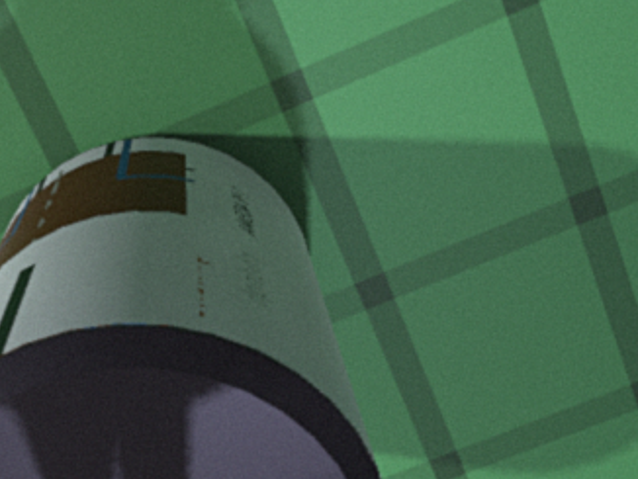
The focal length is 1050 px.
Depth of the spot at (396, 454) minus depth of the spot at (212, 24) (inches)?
Measured from the camera, the spot at (396, 454) sits behind the spot at (212, 24) by 1.7 inches.

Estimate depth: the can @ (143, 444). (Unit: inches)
From the lens, the can @ (143, 444) is about 5.4 inches away.

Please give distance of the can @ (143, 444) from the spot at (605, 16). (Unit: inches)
Taking depth into account, the can @ (143, 444) and the spot at (605, 16) are 6.1 inches apart.

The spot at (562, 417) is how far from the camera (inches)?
The spot at (562, 417) lies at roughly 10.8 inches from the camera.

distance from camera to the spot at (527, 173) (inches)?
Seen from the camera, the spot at (527, 173) lies at a depth of 9.8 inches.

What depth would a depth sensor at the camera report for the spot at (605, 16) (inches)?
From the look of it, the spot at (605, 16) is 9.4 inches from the camera.

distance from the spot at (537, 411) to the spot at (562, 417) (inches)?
The Euclidean distance from the spot at (537, 411) to the spot at (562, 417) measures 0.3 inches.

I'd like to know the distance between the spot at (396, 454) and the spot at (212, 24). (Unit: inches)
The actual distance between the spot at (396, 454) and the spot at (212, 24) is close to 4.7 inches.

